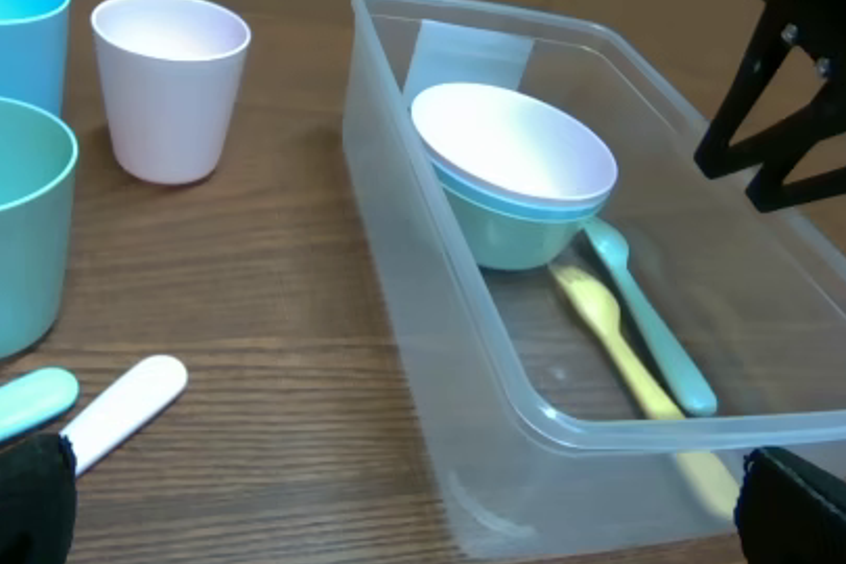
**If the image gets a direction arrow showing which way the white cup at pixel (170, 38) must move to reach the gripper, does it point right or left?**
right

**Assuming x increases rightward, does the white cup at pixel (170, 38) have a smaller x-coordinate than the image's centre pixel?**
yes

**To centre the container at pixel (560, 479) in a zoomed-in view, which direction should the image itself be dragged, right or left?**
left

